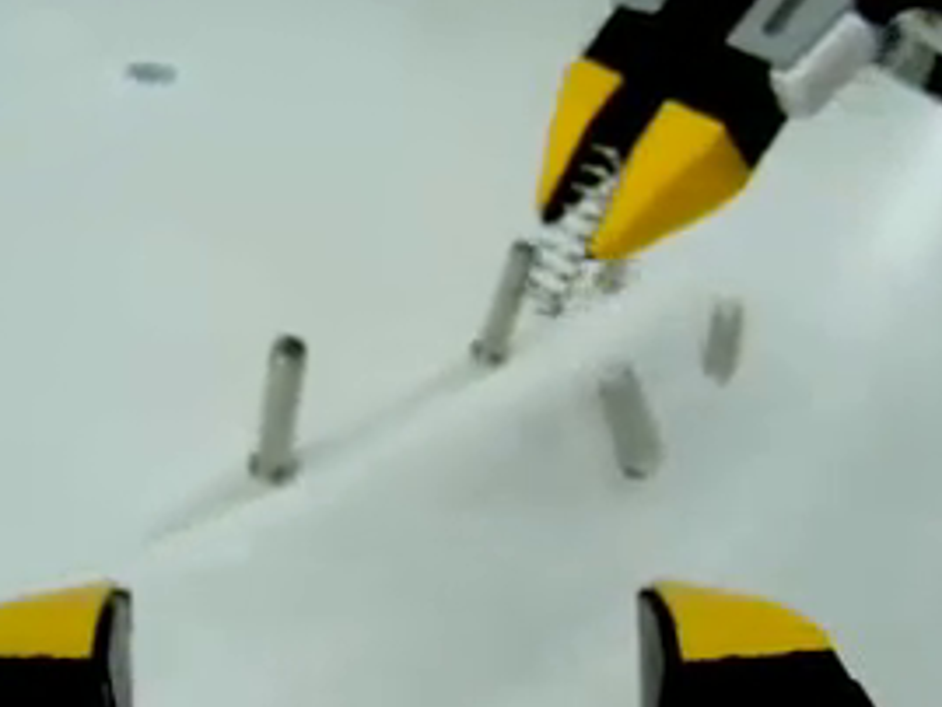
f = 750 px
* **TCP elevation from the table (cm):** 9.5
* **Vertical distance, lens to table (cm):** 20.5
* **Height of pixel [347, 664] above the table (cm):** 0.0
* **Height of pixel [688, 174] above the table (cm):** 13.9
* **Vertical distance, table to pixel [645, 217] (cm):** 12.4
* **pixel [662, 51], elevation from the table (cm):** 15.9
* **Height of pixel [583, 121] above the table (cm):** 13.5
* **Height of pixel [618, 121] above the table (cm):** 13.7
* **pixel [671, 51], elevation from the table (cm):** 15.9
